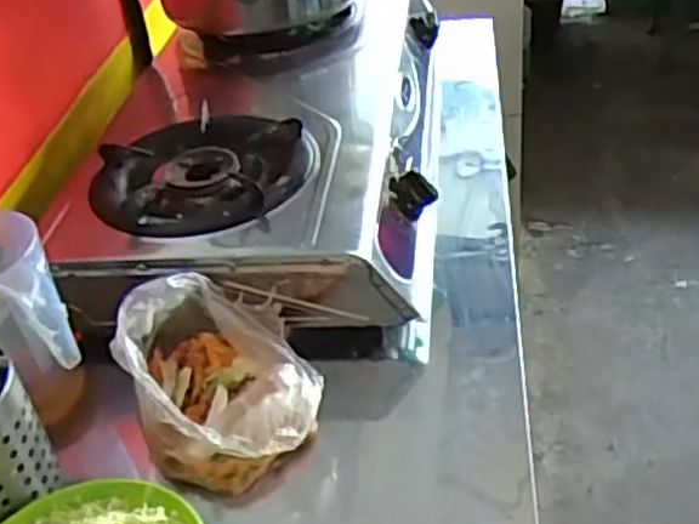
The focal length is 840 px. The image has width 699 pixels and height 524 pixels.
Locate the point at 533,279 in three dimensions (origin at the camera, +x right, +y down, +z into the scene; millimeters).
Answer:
(431, 41, 1964)

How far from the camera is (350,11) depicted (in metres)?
1.102

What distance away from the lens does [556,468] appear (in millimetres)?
1579

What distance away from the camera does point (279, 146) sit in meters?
0.847

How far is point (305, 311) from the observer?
2.509 ft

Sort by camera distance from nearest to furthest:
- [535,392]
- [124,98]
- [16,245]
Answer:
[16,245] → [124,98] → [535,392]

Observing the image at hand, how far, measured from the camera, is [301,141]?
2.857 feet

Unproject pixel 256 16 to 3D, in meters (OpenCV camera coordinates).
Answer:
(-0.121, -0.321, 1.104)

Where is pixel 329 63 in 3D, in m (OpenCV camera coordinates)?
(-0.025, -0.253, 1.072)

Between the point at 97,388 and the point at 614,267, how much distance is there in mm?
1465

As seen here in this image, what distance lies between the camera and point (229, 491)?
0.673m

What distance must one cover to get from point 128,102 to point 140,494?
62.7cm

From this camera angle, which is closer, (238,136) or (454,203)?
(238,136)

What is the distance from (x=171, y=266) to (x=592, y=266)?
4.740 feet

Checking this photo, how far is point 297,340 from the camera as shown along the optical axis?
2.605 feet

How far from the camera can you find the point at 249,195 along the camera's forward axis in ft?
2.635

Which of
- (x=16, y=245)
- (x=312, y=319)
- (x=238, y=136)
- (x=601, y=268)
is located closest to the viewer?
(x=16, y=245)

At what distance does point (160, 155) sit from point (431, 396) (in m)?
0.377

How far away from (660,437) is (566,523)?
0.274 metres

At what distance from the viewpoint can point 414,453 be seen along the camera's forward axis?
2.240 ft

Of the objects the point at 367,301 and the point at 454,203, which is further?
the point at 454,203

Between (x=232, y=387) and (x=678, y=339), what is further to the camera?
(x=678, y=339)

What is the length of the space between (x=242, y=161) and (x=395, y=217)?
0.171 m
